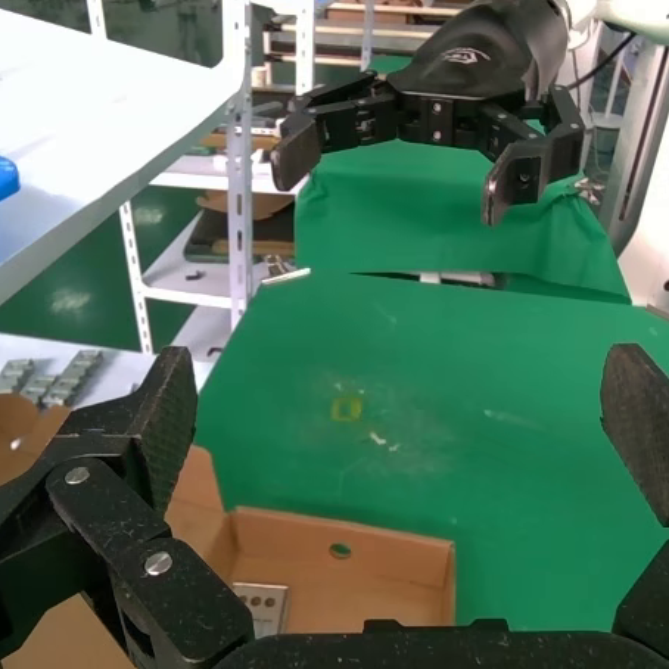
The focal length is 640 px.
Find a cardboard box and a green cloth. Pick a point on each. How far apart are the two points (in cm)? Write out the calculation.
Cardboard box: at (265, 547), depth ≈ 51.0 cm
Green cloth: at (388, 212), depth ≈ 136.3 cm
Gap in the image plane ≈ 43.7 cm
Depth gap = 136.3 - 51.0 = 85.3 cm
Distance = √(gap in the image plane² + depth gap²) = √(43.7² + 85.3²) = 95.8 cm
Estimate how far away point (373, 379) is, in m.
0.721
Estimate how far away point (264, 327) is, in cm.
79.1
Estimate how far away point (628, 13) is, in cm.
51.0
